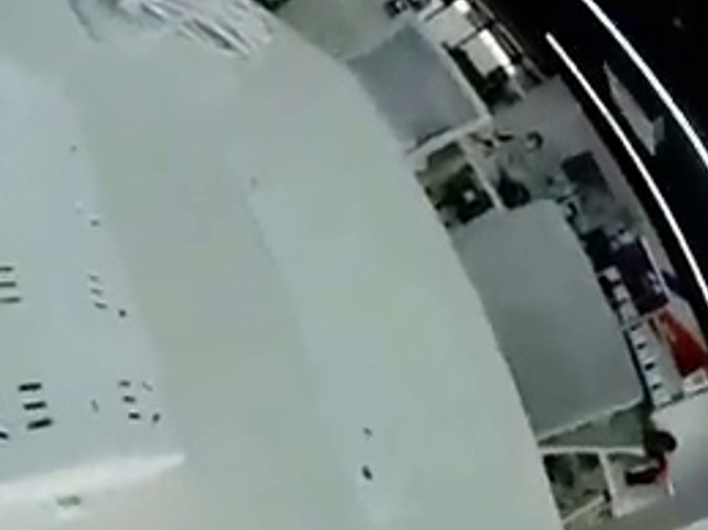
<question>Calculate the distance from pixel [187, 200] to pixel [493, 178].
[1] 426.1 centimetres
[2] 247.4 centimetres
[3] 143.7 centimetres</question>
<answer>2</answer>
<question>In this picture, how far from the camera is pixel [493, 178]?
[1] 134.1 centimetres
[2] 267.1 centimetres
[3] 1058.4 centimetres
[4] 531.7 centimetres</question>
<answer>2</answer>
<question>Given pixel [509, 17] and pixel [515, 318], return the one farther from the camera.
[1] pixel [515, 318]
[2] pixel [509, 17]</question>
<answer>2</answer>
